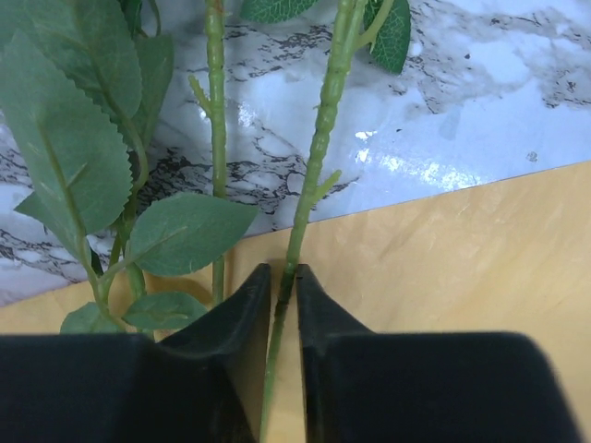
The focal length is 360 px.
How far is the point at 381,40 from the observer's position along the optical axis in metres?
0.125

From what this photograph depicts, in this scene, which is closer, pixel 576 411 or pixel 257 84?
pixel 257 84

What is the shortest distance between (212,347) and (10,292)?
0.141 meters

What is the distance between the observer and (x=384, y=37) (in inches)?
4.92

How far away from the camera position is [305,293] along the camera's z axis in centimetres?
10.6

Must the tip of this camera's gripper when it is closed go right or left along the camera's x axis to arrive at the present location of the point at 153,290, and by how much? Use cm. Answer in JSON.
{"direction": "left", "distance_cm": 5.5}

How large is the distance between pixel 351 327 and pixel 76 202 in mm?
82

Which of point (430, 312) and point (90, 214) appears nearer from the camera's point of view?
point (90, 214)

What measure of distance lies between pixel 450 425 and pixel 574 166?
16.1cm

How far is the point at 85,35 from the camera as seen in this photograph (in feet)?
0.302

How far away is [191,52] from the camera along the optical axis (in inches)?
5.28

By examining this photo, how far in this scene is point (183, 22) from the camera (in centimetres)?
13.2

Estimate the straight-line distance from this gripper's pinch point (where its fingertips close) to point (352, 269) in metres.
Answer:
0.029

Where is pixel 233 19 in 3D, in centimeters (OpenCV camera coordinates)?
(-2.4, -7.5, 13.2)

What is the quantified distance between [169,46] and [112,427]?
12.1 centimetres

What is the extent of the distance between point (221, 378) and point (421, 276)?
118mm

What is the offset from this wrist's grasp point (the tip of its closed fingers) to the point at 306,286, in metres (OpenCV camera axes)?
(0.009, 0.000, -0.036)

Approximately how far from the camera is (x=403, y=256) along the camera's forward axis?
0.501 ft

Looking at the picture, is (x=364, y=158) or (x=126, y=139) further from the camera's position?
(x=364, y=158)

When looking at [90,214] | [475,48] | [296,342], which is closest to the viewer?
[90,214]

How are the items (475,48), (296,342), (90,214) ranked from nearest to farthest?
(90,214) → (475,48) → (296,342)

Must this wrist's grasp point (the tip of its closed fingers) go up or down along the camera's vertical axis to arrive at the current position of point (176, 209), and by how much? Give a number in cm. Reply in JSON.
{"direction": "up", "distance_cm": 2.4}

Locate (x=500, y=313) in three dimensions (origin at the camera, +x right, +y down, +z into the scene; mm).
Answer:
(92, 41, 163)

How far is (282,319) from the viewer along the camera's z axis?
15.3 centimetres

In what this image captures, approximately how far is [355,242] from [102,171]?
96mm

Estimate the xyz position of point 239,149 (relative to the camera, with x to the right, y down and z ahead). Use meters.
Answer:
(-0.023, -0.029, 0.143)

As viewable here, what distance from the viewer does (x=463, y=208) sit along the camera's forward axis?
0.491 feet
